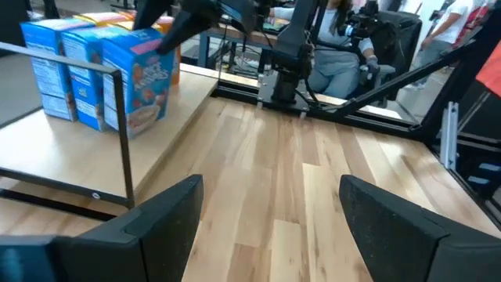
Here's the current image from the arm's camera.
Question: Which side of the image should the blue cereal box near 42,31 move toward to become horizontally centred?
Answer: right

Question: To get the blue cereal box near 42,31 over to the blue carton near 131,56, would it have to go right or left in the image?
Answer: right

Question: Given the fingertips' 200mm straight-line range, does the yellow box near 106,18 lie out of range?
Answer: yes

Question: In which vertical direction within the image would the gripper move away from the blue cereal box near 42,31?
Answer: down

